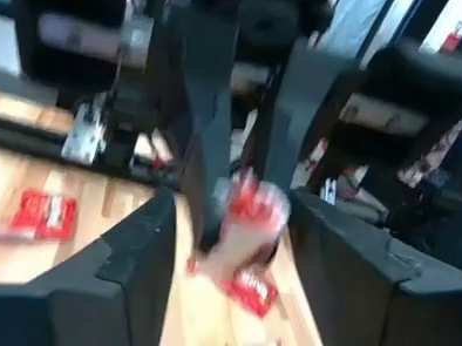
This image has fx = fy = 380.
Question: Which way — right or left — should the gripper move to back off from the red packet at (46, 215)? Return JSON.
Answer: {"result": "right"}

Question: Would the fingertips overshoot the red packet if the gripper advanced 0.19 m? Return JSON.
Answer: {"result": false}

